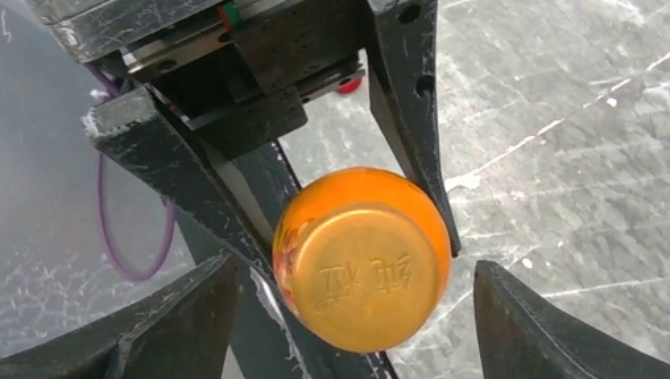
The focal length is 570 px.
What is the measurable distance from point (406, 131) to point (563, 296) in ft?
0.921

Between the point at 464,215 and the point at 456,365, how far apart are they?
0.118 metres

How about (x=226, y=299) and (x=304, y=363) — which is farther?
(x=304, y=363)

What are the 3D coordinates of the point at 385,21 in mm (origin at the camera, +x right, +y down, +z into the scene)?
(15, -49, 169)

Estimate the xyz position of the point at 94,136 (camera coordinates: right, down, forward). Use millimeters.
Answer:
(-66, -15, 163)

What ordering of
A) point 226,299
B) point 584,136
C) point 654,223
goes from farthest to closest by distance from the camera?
1. point 584,136
2. point 654,223
3. point 226,299

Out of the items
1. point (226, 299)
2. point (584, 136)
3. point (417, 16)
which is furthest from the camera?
point (584, 136)

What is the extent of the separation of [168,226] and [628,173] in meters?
0.404

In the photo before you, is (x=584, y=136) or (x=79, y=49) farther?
(x=584, y=136)

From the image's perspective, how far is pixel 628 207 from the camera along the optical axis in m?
0.416

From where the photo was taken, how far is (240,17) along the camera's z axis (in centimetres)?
16.8

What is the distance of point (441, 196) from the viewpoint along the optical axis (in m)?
0.220

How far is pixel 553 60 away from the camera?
45.7cm

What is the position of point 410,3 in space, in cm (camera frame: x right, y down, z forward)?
(2.2, -5.4, 16.7)

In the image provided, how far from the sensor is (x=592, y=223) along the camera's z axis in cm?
42.3

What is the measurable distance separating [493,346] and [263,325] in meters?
0.400

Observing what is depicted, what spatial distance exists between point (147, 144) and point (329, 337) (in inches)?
3.06

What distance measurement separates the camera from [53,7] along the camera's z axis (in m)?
0.112

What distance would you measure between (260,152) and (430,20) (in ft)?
1.225

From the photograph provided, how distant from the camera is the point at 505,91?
1.529 feet

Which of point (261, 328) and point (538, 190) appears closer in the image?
point (538, 190)

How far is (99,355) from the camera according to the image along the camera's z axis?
0.084 m

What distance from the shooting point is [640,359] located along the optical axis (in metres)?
0.080
